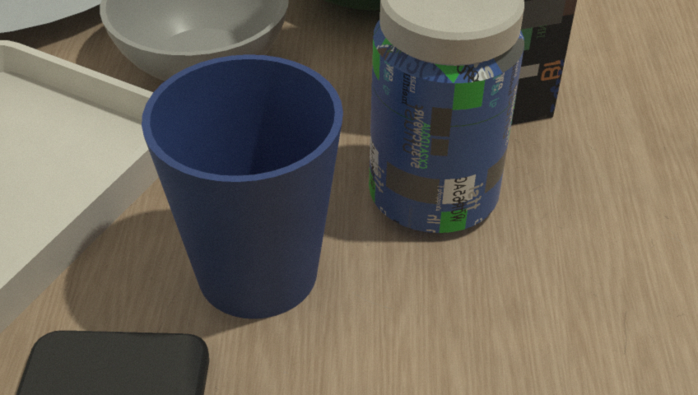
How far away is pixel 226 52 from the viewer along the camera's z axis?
454 mm

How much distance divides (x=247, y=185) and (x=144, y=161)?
5.04 inches

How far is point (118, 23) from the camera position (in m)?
0.49

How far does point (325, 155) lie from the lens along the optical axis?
0.33 metres

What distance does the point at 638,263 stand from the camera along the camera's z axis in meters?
0.41

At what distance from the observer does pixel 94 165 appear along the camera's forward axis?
445mm

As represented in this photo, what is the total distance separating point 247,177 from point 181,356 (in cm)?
8.7

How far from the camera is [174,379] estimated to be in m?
0.35

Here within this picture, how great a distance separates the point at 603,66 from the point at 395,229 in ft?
0.57

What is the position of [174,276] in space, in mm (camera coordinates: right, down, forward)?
(-75, 34, 400)

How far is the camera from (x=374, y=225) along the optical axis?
16.61 inches

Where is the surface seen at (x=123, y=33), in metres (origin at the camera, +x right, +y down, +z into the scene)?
(-0.120, -0.088, 0.494)

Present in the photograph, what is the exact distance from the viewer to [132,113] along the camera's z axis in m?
0.47

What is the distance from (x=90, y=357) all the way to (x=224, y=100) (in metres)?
0.11

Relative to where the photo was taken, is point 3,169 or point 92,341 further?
point 3,169

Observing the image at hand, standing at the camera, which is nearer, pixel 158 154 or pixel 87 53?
pixel 158 154
